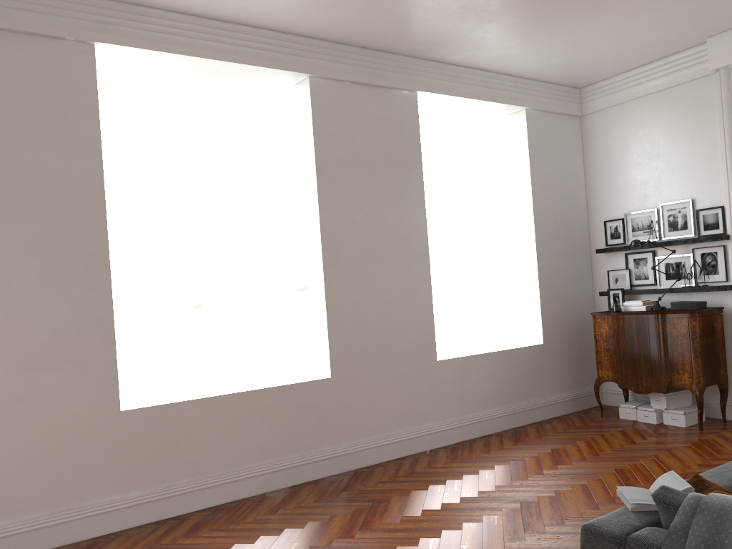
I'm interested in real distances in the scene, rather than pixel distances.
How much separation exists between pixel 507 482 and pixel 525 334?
2789 millimetres

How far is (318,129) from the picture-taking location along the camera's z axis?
585cm

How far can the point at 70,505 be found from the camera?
179 inches

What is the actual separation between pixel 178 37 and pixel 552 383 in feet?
17.8

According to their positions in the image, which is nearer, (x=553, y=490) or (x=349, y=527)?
(x=349, y=527)

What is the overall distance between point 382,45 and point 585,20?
74.6 inches

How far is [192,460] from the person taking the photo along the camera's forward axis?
5.05 metres

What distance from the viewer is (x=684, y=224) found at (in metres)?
6.97

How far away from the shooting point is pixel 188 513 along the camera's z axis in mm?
4982

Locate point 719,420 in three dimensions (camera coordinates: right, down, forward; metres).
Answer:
(3.75, 1.40, 6.72)

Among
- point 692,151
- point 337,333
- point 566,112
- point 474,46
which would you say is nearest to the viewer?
point 337,333

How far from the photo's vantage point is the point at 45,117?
15.0ft

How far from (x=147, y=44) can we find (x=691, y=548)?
486 centimetres

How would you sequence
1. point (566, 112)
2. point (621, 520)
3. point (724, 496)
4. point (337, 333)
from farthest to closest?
point (566, 112) > point (337, 333) > point (621, 520) > point (724, 496)

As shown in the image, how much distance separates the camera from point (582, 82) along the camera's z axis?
305 inches

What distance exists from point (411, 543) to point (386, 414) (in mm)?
2103

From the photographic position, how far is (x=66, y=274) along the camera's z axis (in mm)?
4600

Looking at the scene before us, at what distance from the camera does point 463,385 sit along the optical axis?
6706 mm

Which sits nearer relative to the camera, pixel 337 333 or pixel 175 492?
pixel 175 492

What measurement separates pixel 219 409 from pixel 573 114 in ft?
18.5

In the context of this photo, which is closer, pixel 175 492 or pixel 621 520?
pixel 621 520

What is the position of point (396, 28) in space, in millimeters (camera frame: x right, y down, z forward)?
(276, -2353, 5750)

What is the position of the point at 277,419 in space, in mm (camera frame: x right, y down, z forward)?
(-764, 1139, 5483)
